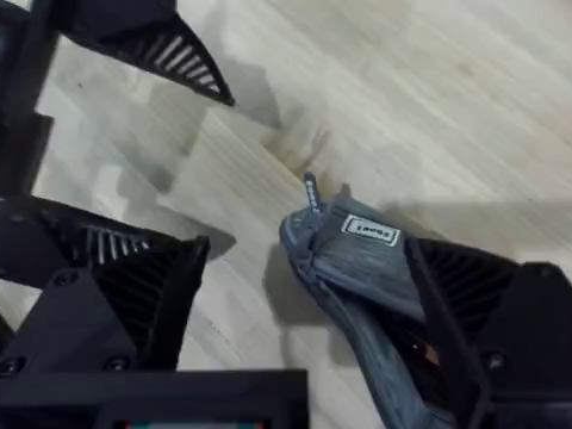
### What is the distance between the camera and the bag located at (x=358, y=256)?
roughly 256 millimetres

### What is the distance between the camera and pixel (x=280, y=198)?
roughly 358 millimetres

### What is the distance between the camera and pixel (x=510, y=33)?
roughly 316 millimetres

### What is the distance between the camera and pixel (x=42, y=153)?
roughly 267 millimetres

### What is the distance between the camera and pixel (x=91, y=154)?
roughly 407 millimetres

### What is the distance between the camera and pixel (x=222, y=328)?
roughly 367 millimetres

